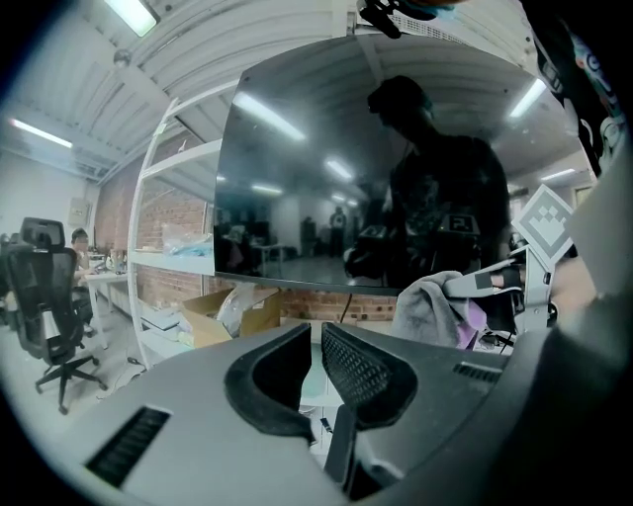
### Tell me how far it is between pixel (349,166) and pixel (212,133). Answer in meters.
Roughly 1.213 meters.

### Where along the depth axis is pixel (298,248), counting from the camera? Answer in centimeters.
Approximately 28.1 centimeters.

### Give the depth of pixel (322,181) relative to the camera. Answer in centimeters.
I'd say 26.0 centimeters.

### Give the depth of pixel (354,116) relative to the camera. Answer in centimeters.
Approximately 23.2 centimeters.

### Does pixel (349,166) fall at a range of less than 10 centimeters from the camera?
No

